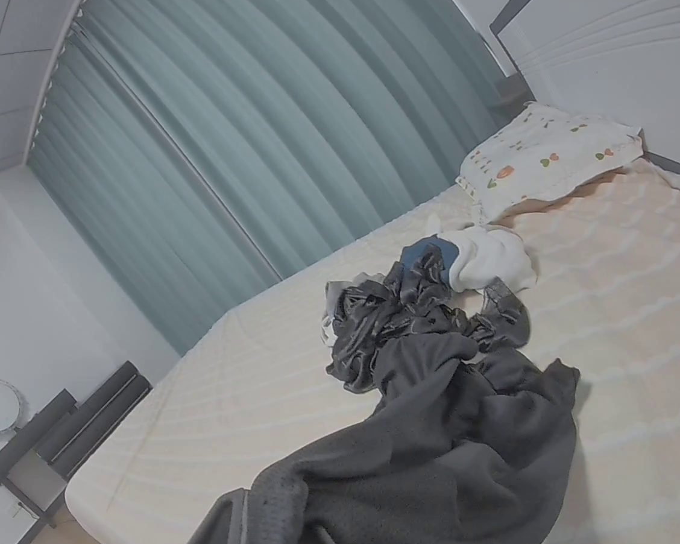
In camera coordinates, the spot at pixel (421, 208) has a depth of 133.8 cm.
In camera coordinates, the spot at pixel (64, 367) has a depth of 208.3 cm.
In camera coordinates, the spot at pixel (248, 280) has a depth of 221.2 cm.
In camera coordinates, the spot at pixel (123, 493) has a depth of 54.9 cm.
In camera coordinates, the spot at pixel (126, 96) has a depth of 172.9 cm.
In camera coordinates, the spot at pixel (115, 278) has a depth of 257.0 cm.
